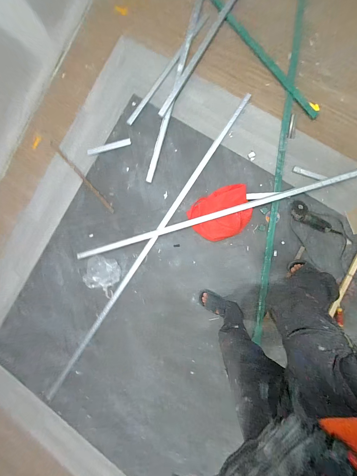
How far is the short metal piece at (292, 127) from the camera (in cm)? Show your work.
Endpoints: (294, 113), (291, 138)
Physical size ≈ 15.8 cm
Apparent size = √((294 - 291)² + (138 - 113)²) = 25 px
Focal length ≈ 200 px
Distance = focal length × physical size / apparent size = 200 × 15.8 / 25 = 126.4 cm
